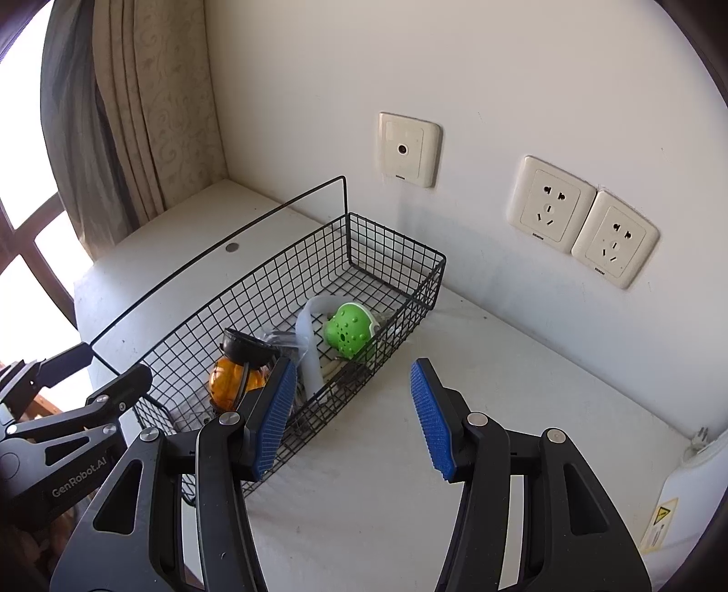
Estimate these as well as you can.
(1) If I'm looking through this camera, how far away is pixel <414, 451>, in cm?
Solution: Estimated at 24.7 cm.
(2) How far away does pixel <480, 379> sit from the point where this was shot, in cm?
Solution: Close to 29.5 cm.
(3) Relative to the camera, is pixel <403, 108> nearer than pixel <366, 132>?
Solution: yes
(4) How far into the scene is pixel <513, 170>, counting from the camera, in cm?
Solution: The camera is 23.6 cm from pixel <513, 170>.
